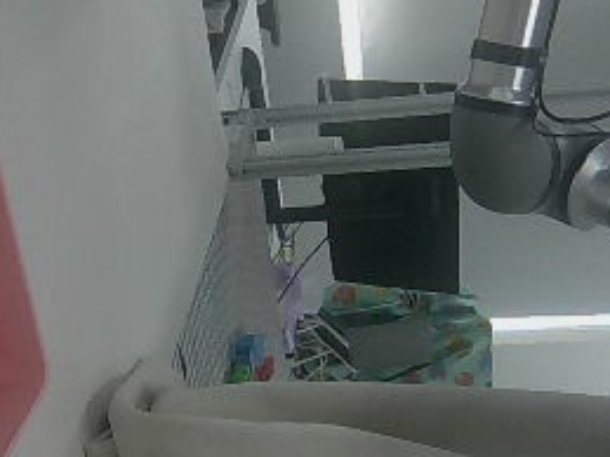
The estimated depth of point column 488, row 408 from the camera is 42 in.
Of the two, point column 253, row 406 and point column 246, row 232, the farther is point column 246, row 232.
With point column 111, row 222 set to zero depth, point column 156, row 170 sits at 8 in.
Seen from the camera, point column 100, row 222 lies further off than point column 38, row 375 by about 18 in.
